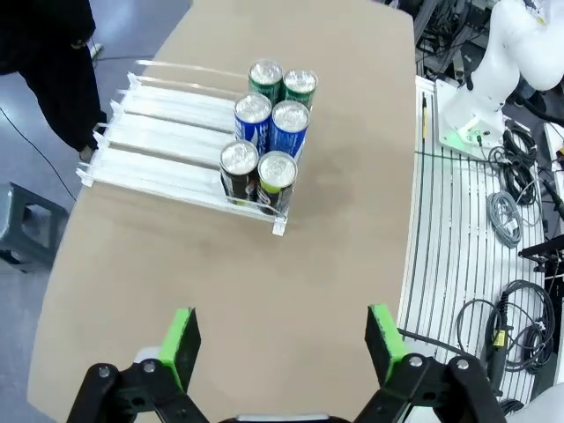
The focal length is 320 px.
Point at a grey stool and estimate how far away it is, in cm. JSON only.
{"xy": [22, 251], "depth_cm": 101.1}
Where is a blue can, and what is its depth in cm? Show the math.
Position in the image: (253, 109)
Edges: (235, 122), (268, 124)
Size in pixels = √((268 - 235)² + (124 - 122)²) = 33 px
Real size ≈ 4.6 cm
Distance from the camera = focal length · real size / size in pixels = 320 · 4.6 / 33 = 44.6 cm
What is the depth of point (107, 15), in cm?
188.0
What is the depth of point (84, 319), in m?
0.433
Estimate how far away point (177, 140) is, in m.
0.545
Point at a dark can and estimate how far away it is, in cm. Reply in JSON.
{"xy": [277, 165], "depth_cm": 41.4}
